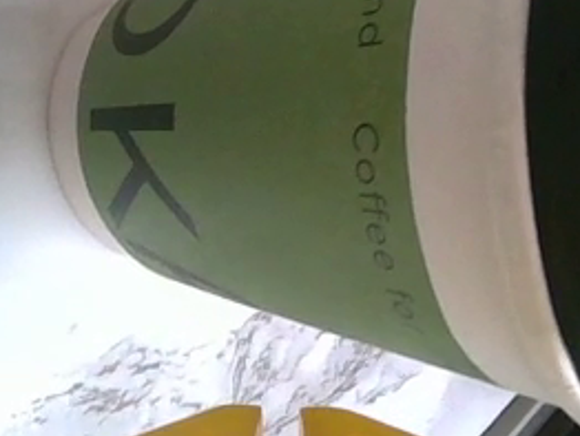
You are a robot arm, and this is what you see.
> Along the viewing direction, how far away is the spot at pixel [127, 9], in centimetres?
16.0 centimetres
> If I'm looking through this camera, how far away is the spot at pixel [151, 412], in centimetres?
19.1 centimetres
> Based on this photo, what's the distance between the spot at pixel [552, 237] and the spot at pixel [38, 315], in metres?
0.113 metres
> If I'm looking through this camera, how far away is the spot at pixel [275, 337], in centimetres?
22.2 centimetres
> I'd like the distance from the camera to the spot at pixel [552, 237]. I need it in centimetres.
8.7 centimetres
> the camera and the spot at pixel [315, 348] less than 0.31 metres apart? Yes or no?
Yes
